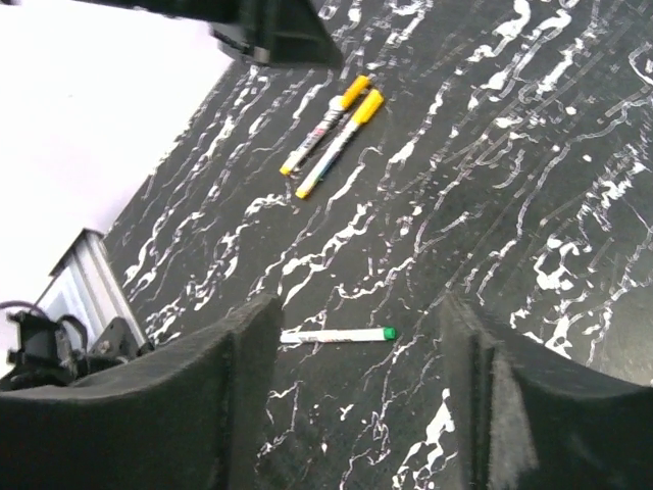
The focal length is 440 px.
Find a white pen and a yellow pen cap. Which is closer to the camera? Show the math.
White pen: pixel (383, 334), depth ≈ 36.9 cm
Yellow pen cap: pixel (373, 99), depth ≈ 46.8 cm
Depths: 36.9 < 46.8
Closer to the camera: white pen
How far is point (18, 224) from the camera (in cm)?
62.5
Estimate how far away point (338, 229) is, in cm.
44.1
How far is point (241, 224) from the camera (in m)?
0.517
